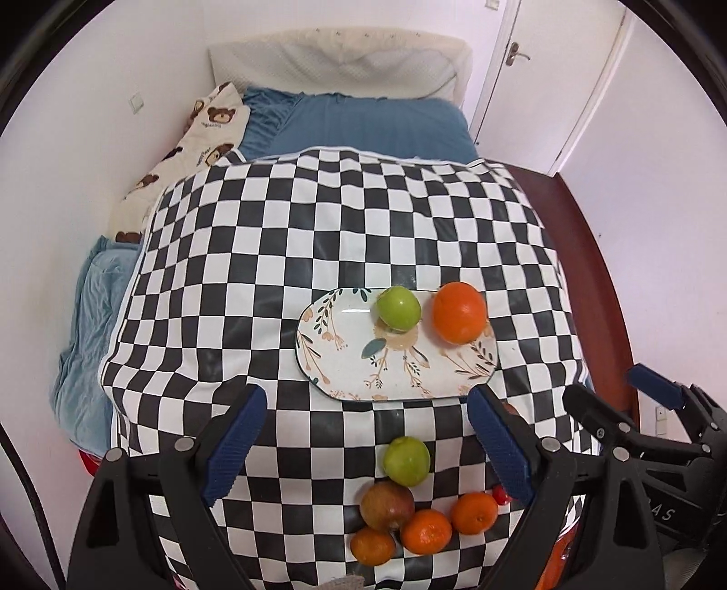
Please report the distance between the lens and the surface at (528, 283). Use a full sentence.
From the lens, the surface at (528, 283) is about 40.9 centimetres away.
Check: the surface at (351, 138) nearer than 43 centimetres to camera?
No.
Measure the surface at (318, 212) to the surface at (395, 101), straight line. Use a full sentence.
Between the surface at (318, 212) and the surface at (395, 101), the distance is 138.9 centimetres.
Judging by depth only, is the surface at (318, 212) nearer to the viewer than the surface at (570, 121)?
Yes.
